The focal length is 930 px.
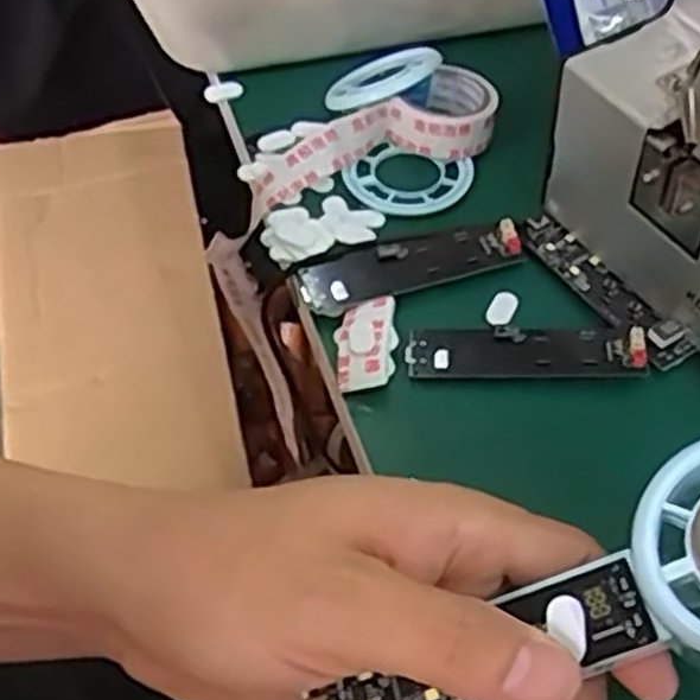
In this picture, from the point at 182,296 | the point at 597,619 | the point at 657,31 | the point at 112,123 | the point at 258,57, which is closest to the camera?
the point at 597,619

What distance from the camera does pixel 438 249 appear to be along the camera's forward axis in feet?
1.298

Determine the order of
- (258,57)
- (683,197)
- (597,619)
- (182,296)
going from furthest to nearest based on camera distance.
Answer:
(182,296) > (258,57) > (683,197) > (597,619)

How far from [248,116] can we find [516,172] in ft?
0.428

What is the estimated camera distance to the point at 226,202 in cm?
94.1

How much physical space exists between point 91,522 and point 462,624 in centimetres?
10.9

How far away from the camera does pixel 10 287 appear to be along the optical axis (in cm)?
86.1

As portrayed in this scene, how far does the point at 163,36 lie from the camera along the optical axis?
0.472m

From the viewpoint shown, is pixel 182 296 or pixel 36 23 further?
pixel 36 23

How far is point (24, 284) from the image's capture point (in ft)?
2.805

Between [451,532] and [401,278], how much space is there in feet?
0.519

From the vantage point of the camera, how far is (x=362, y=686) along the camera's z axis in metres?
0.243

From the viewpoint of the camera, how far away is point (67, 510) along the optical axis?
276mm

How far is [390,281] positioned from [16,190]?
66.5cm

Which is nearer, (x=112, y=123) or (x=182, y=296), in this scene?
(x=182, y=296)

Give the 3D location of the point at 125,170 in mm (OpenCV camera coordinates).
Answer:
(-202, -164, 923)

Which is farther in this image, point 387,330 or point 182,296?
point 182,296

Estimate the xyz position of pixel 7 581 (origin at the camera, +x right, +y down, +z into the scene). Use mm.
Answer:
(-95, 67, 278)

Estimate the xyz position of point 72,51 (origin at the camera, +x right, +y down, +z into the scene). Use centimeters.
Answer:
(-26.0, -28.5, 97.8)

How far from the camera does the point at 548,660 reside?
8.73 inches

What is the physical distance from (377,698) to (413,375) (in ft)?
0.473

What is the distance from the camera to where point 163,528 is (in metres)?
0.254
